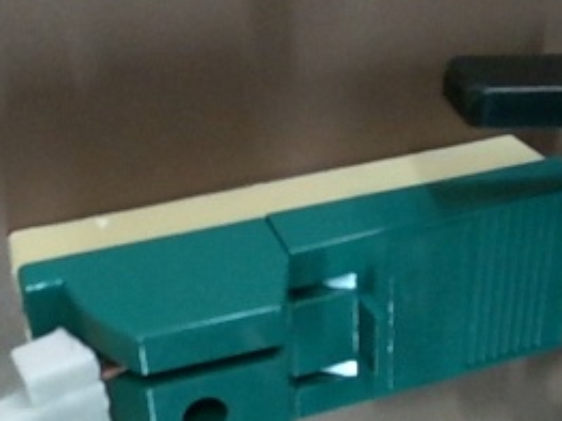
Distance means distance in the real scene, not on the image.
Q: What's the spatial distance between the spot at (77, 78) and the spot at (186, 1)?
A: 1.0 inches
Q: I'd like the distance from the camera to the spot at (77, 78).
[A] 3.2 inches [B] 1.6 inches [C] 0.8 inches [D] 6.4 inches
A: D
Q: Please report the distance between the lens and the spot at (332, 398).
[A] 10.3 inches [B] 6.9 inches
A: B
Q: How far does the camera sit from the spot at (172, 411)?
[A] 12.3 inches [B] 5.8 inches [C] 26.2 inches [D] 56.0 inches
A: B
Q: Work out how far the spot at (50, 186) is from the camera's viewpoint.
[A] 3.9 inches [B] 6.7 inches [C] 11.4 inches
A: B
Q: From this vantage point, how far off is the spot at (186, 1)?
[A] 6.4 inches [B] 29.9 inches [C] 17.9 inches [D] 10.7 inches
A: A
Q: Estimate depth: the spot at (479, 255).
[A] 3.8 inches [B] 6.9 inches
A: B
